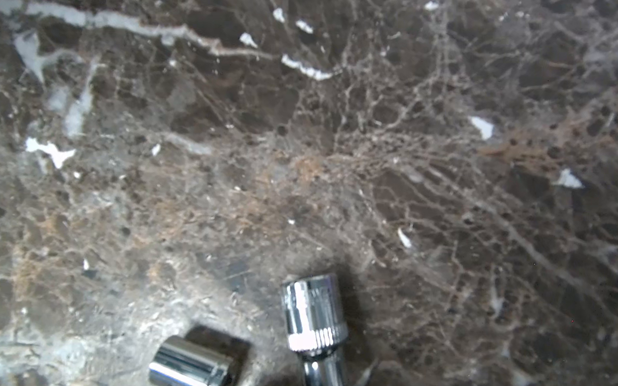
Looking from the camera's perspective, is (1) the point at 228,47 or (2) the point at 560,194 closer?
(2) the point at 560,194

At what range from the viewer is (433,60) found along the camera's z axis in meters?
0.109

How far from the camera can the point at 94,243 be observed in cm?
11.4

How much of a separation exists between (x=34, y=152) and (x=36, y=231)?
0.025 meters

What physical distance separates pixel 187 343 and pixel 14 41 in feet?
0.388

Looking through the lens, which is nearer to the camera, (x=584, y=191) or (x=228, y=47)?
(x=584, y=191)

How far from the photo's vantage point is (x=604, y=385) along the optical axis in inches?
3.39

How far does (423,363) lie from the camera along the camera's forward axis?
94 millimetres

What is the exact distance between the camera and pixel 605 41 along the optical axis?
10.3 centimetres

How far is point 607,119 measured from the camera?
0.323 ft

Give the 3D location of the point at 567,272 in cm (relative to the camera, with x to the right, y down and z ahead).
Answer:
(7.5, 2.2, 9.3)

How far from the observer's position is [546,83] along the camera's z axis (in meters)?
0.103

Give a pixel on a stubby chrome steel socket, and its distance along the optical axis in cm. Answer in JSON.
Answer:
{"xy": [315, 327], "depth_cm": 8.8}

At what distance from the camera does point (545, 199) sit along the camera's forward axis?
0.097m

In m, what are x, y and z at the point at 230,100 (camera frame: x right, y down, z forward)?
(-0.025, -0.028, 0.116)

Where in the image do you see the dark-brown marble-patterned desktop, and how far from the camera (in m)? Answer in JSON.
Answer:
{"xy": [504, 134], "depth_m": 0.102}

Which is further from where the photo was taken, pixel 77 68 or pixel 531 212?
pixel 77 68

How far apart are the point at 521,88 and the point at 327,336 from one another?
0.091 metres

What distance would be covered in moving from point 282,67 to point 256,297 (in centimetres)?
7.0
